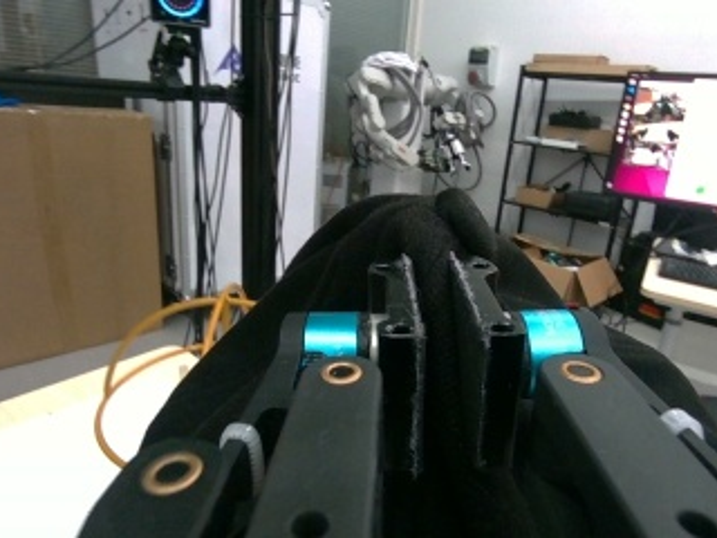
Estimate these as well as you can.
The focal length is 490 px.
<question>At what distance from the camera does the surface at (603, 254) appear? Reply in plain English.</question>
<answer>The surface at (603, 254) lies at roughly 2.76 meters from the camera.</answer>
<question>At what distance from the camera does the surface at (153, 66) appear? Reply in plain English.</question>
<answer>The surface at (153, 66) lies at roughly 1.23 meters from the camera.</answer>
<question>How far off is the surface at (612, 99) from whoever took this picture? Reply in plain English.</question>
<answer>Looking through the camera, the surface at (612, 99) is about 2.75 meters away.</answer>
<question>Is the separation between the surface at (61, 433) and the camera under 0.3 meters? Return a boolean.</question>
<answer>False</answer>
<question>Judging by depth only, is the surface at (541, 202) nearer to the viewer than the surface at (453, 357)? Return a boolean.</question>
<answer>False</answer>
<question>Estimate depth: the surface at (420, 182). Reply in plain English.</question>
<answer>Along the camera's viewing axis, the surface at (420, 182) is 3.17 meters out.</answer>
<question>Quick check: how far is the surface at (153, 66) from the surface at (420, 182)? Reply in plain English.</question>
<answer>The Euclidean distance from the surface at (153, 66) to the surface at (420, 182) measures 2.15 meters.</answer>
